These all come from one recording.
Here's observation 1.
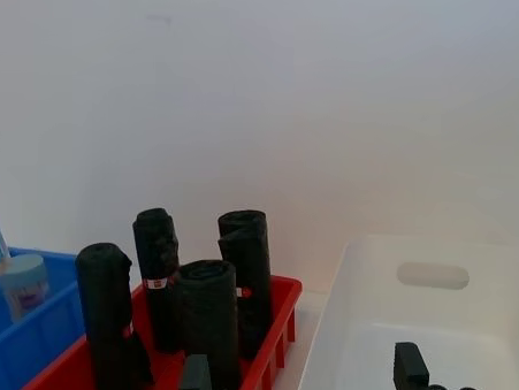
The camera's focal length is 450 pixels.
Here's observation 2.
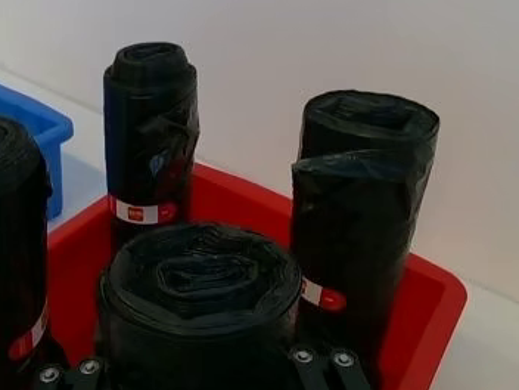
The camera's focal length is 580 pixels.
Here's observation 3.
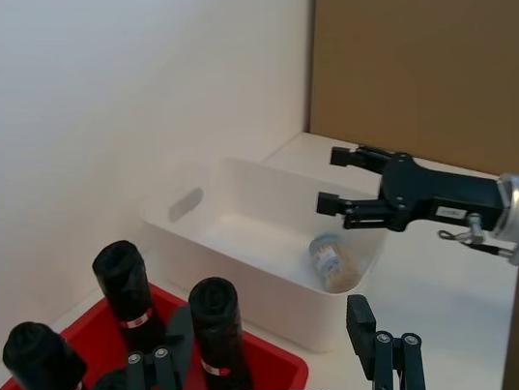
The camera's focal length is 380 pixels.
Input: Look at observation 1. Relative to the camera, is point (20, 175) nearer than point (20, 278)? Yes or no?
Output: No.
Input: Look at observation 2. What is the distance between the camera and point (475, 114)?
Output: About 35 centimeters.
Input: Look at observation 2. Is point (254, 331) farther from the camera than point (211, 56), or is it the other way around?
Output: Point (211, 56).
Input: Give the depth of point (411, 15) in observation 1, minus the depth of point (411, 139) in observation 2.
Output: 27 centimeters.
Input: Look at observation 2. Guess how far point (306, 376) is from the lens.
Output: About 14 centimeters.
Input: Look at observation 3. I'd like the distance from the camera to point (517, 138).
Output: About 71 centimeters.
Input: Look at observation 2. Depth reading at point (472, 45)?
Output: About 33 centimeters.
